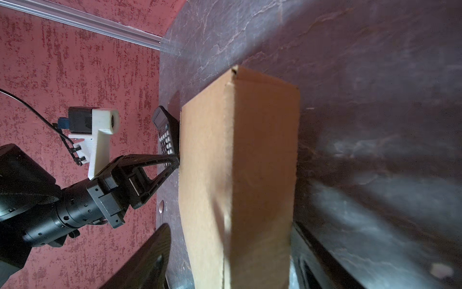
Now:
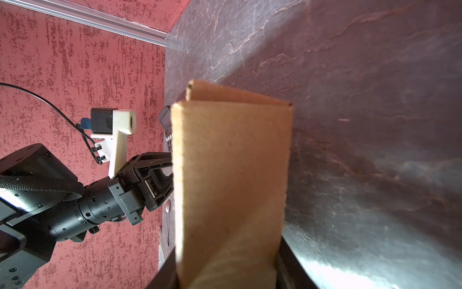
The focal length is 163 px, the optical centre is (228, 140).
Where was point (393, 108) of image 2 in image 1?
[347, 95]
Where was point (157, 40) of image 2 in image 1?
[152, 44]
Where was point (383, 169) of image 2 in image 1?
[341, 149]
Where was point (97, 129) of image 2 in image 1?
moved
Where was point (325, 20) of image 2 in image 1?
[294, 20]
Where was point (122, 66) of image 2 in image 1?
[117, 69]
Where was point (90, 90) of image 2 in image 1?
[84, 92]
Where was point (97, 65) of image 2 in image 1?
[91, 68]
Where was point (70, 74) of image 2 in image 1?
[65, 75]
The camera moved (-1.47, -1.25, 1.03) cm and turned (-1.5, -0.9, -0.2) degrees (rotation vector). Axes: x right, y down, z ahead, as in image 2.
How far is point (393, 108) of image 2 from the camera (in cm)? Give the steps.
In image 1: (347, 95)
Lens distortion: small
With the camera's turn undone = (347, 95) rotated by (1.5, 0.9, 0.2) degrees = (352, 90)
Disparity in x = 352 - 393 = -41 px
Pixels from centre = 352 - 228 = 124 px
Depth = (focal length * move right - pixels from centre * move ahead) / disparity = (163 * (-1.47) - 124 * 1.03) / (-41) = (-239.61 - 127.72) / (-41) = -367.33 / (-41) = 9.0 cm
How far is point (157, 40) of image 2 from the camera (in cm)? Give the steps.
In image 1: (152, 44)
Lens distortion: small, but non-square pixels can throw off triangulation
Depth by eye: about 58.5 cm
